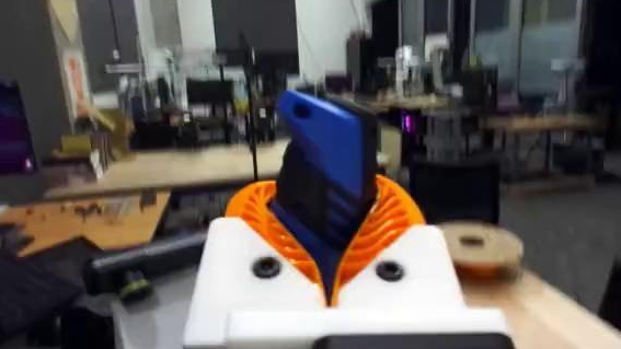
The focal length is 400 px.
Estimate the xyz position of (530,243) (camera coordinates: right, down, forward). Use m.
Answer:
(1.573, 0.493, 2.845)

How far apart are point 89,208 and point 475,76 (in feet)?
11.773

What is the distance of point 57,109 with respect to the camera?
288.1cm

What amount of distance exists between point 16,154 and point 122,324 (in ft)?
5.837

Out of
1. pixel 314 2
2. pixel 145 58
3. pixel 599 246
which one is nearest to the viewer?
pixel 599 246

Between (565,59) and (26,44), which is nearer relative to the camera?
(26,44)

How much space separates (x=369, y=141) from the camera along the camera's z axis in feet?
0.533

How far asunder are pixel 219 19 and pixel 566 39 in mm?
4084

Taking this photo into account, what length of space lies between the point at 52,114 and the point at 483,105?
3.723m

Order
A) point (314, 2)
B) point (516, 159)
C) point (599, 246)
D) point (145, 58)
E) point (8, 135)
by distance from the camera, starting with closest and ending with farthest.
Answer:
point (8, 135) → point (599, 246) → point (516, 159) → point (145, 58) → point (314, 2)

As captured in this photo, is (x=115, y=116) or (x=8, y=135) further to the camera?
(x=115, y=116)

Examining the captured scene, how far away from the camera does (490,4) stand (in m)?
5.300

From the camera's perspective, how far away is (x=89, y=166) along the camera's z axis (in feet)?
7.290

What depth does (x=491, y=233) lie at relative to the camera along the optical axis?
0.887 meters

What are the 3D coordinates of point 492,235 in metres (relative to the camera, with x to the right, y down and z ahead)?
(0.399, 0.134, 0.875)

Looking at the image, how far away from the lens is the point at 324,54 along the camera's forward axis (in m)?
6.744

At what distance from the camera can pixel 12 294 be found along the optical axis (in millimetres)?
790

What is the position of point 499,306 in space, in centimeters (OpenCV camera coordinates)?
(33.9, 23.7, 71.8)

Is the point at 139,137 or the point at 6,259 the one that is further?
the point at 139,137

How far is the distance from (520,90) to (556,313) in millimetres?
5231

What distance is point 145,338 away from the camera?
24.5 cm

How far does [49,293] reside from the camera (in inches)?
31.07

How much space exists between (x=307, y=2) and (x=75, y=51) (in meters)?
4.267
